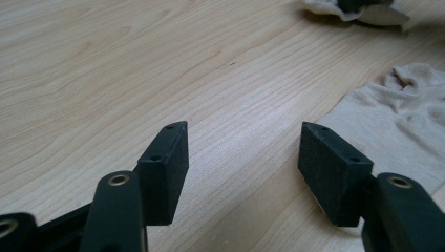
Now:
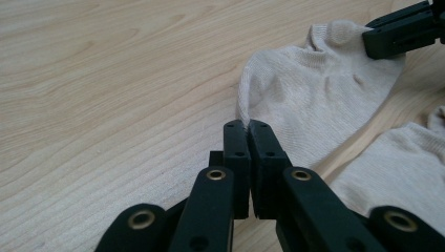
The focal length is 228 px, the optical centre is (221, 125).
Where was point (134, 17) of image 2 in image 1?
[125, 16]
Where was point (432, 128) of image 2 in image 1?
[388, 85]
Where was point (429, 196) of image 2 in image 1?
[384, 138]
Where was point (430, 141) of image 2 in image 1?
[384, 95]
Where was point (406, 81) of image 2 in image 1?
[368, 49]
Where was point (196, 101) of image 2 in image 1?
[189, 83]
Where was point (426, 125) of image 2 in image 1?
[383, 84]
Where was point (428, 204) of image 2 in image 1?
[383, 143]
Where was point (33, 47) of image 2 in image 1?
[38, 52]
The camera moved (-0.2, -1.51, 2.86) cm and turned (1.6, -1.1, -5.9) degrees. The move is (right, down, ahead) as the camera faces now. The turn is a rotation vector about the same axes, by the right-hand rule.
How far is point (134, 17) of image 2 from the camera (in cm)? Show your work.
Match in image 1: (125, 16)
Lens distortion: small
Without the rotation = (125, 16) rotated by (-1.6, 1.1, 5.9) degrees = (142, 16)
Disparity in x = 142 − 134 = 8 px, too small to triangulate
Depth ≈ 22.8 cm
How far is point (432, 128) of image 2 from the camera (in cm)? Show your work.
Match in image 1: (388, 85)
Lens distortion: small
Without the rotation = (388, 85) rotated by (-1.6, 1.1, 5.9) degrees = (397, 109)
Disparity in x = 397 − 432 = -35 px
Pixels from centre = 397 − 221 = 176 px
Depth = (focal length × move right − pixels from centre × move ahead) / disparity = (228 × (-0.2) − 176 × 2.86) / (-35) = (-45.6 − 503.36) / (-35) = -548.96 / (-35) = 15.7 cm
